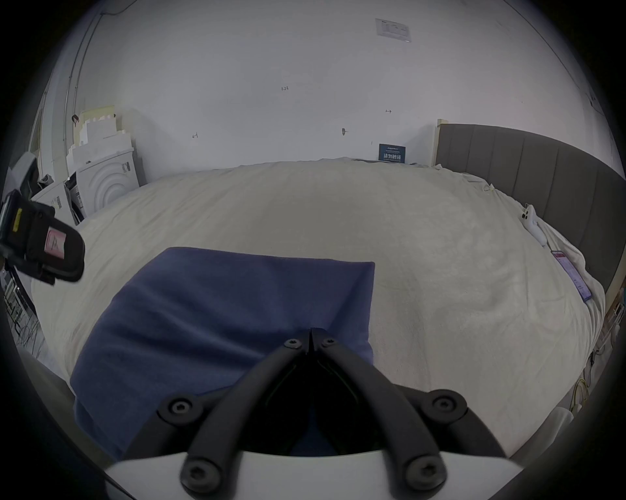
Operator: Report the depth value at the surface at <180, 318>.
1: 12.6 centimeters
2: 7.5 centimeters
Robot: 1
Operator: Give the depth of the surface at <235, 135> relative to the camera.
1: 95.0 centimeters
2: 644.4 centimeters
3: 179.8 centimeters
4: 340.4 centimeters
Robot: 1
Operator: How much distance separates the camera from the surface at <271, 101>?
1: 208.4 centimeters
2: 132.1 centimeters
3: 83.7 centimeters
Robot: 3
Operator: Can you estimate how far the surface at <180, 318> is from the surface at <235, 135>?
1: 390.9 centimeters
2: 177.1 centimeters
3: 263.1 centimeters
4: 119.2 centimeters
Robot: 4
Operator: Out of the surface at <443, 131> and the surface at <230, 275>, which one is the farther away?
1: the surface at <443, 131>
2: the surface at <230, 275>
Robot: 1
